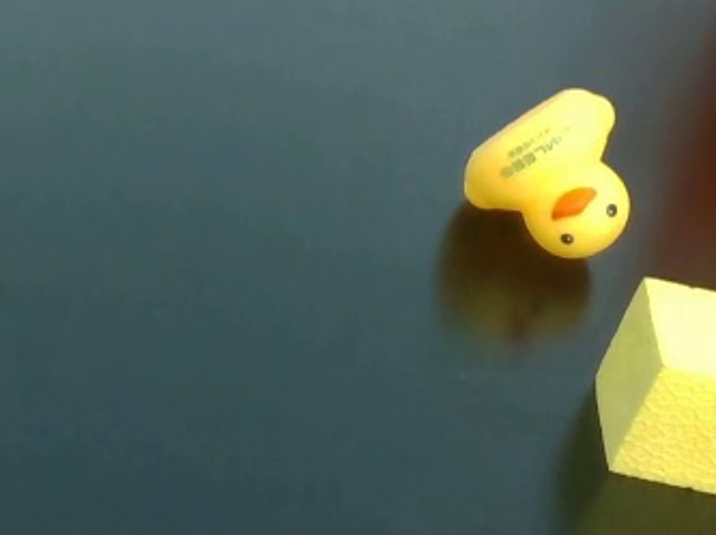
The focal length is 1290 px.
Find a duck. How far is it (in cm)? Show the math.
Pixel: (542, 170)
Edges: (526, 226), (605, 100)
Size in the image = √((605 - 526)² + (226 - 100)²) = 149 px
Actual size ≈ 4.4 cm
Distance = focal length · actual size / size in the image = 1290 · 4.4 / 149 = 38.1 cm
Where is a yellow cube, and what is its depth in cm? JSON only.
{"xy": [706, 396], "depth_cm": 31.4}
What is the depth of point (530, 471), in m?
0.33
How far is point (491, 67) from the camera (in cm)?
50.5
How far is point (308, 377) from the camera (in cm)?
34.2
